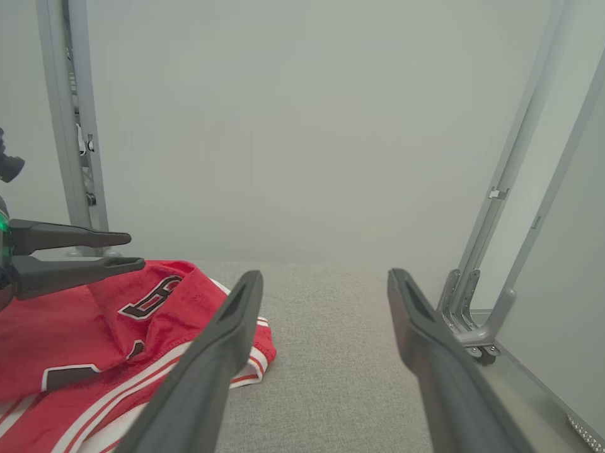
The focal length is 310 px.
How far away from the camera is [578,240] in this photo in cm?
65.8

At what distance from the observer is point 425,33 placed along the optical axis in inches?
26.97

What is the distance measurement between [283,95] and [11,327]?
23.72 inches

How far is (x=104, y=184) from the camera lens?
70.1 cm

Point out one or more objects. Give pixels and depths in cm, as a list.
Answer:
- garment [44,352]: 23.1 cm

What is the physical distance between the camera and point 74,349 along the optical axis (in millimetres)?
238

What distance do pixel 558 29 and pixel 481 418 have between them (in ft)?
3.299

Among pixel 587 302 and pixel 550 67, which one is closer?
pixel 587 302

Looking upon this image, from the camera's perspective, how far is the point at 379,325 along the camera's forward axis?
394mm

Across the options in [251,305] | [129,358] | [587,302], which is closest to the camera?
[251,305]

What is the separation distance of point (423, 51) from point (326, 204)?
0.403m

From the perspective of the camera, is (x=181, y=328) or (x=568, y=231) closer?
(x=181, y=328)

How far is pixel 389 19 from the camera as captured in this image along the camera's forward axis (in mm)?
666

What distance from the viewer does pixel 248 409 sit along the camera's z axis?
0.821ft

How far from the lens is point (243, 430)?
0.763 ft

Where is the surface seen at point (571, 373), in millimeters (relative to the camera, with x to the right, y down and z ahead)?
(615, 335, 637)

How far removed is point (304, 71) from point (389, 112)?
213mm

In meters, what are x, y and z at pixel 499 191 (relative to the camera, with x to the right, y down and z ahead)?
(0.559, -0.100, 0.859)
